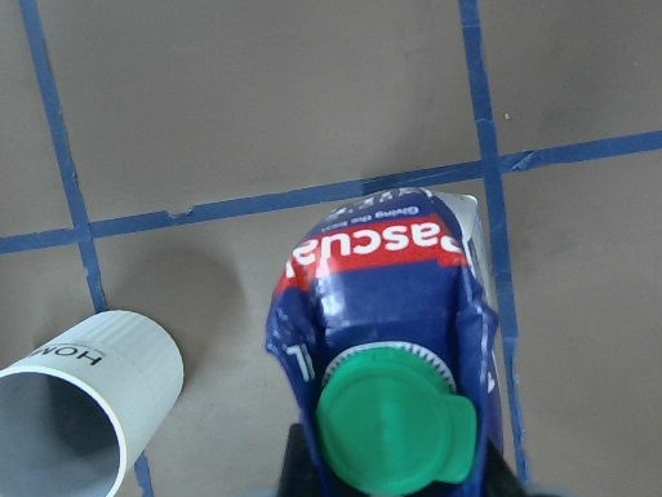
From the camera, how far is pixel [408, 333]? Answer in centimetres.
It's about 13.2 cm away.
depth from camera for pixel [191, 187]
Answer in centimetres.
Somewhere near 35.6 cm.
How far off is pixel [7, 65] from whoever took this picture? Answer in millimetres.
It's roughly 351 mm from the lens.
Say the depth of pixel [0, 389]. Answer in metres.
It's about 0.310 m away.
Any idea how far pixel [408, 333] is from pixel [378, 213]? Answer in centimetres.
3.2 cm
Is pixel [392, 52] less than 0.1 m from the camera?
nope
